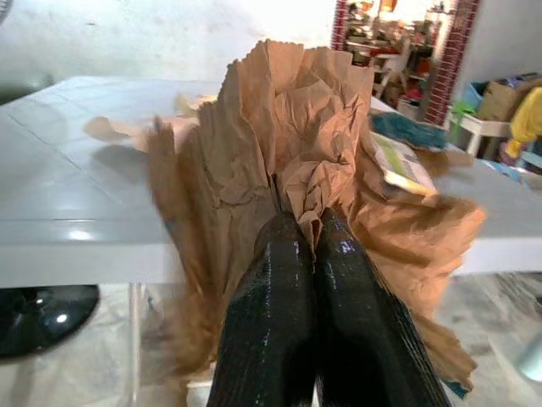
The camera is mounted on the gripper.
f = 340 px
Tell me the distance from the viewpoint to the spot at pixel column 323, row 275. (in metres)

About 0.067 metres.

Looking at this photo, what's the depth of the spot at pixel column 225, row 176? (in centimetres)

About 12.8 centimetres.

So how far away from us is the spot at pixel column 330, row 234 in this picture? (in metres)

About 0.075 metres.

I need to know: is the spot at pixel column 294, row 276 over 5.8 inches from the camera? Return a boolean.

False

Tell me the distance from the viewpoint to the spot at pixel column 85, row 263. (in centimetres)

About 27.1 centimetres.

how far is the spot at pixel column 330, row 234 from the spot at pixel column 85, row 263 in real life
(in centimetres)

About 25.7 centimetres.

